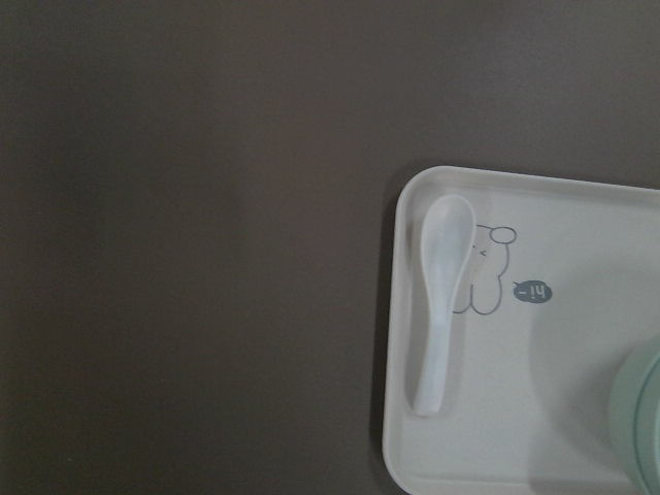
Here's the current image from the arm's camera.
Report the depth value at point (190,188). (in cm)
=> 32.0
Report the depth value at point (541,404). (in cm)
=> 33.4
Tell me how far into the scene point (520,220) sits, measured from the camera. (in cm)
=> 34.0
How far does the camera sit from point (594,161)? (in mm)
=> 348
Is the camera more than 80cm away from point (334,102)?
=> no
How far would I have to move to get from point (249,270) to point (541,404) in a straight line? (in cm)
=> 22.3
